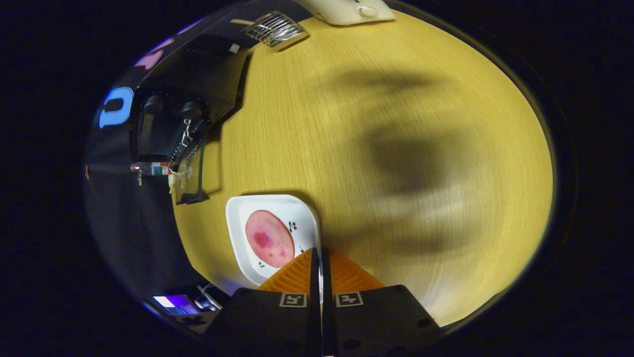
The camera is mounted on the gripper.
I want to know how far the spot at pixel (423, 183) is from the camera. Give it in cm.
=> 12.1
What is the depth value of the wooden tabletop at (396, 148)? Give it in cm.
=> 13.0
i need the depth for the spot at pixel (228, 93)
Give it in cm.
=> 18.6
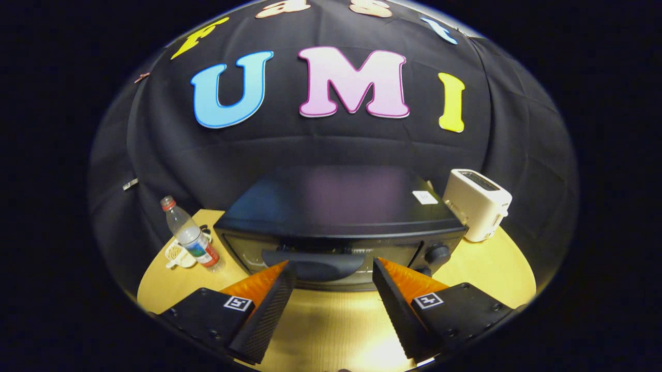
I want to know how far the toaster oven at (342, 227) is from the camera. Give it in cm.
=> 19.0
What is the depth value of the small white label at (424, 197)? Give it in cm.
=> 24.5
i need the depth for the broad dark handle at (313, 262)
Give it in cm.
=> 16.8
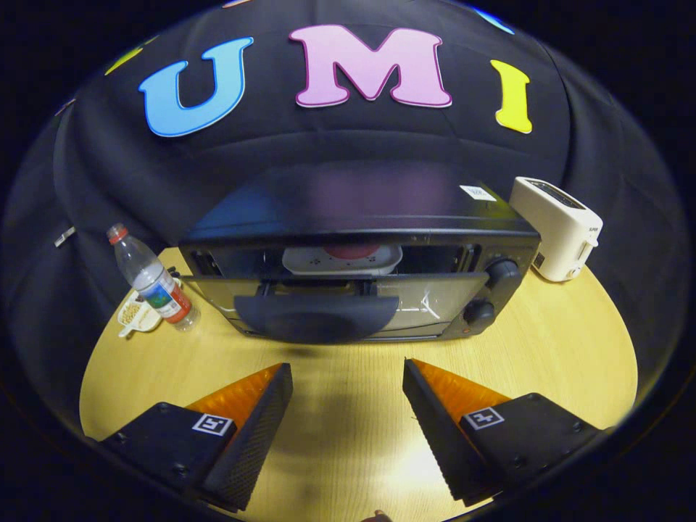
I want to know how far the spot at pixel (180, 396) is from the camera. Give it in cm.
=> 18.8
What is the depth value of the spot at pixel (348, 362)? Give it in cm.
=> 24.3
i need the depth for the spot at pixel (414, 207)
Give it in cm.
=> 17.3
